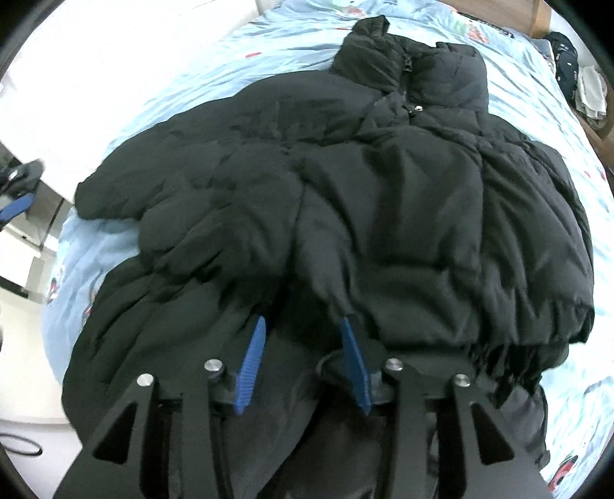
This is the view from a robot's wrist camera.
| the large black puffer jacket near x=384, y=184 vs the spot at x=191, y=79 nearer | The large black puffer jacket near x=384, y=184. |
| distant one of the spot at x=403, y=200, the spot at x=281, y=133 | The spot at x=281, y=133. |
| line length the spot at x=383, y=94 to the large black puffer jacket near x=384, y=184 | 19.0 centimetres. |
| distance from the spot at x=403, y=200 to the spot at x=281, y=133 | 18.2 centimetres. |
